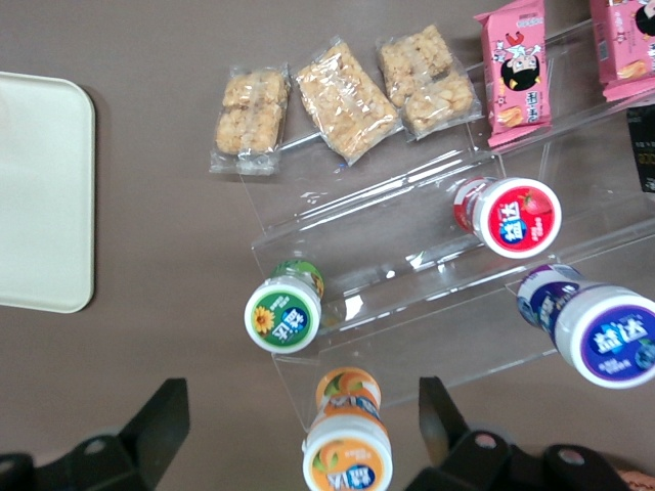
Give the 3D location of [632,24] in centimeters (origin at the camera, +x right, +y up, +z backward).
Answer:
(25.6, 18.9, -33.3)

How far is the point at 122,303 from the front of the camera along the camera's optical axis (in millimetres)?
475

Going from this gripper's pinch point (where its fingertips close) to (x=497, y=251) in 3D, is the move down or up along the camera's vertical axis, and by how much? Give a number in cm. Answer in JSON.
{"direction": "up", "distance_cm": 5.0}

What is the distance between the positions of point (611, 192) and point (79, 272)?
611 mm

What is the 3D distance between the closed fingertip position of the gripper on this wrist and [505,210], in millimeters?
185

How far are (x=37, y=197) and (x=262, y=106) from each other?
0.293 meters

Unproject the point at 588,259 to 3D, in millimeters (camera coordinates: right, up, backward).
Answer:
(284, -15, -433)

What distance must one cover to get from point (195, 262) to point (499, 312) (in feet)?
1.170

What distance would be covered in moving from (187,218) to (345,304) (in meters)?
0.207

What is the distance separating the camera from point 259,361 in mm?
479

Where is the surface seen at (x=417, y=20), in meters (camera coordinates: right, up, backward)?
(0.087, 0.232, -0.403)

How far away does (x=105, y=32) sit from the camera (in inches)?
16.56

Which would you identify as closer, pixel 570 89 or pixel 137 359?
pixel 570 89

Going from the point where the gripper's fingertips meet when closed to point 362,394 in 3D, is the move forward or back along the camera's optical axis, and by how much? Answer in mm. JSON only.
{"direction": "forward", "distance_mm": 126}

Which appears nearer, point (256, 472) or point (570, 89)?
point (570, 89)

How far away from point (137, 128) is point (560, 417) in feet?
1.967

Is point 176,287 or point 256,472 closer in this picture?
point 176,287

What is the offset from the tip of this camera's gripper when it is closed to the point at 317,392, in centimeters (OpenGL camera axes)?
(-0.1, -6.1, -15.2)

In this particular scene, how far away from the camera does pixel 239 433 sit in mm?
498

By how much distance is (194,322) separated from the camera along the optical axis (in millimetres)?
474

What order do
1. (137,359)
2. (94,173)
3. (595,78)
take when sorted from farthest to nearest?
(137,359)
(94,173)
(595,78)

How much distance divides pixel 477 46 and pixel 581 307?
11.95 inches

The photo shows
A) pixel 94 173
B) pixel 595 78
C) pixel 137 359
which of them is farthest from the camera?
pixel 137 359

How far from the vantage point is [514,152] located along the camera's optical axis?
41.7cm

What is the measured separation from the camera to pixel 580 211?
0.426 m

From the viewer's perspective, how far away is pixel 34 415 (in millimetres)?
508

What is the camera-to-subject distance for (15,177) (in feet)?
1.481
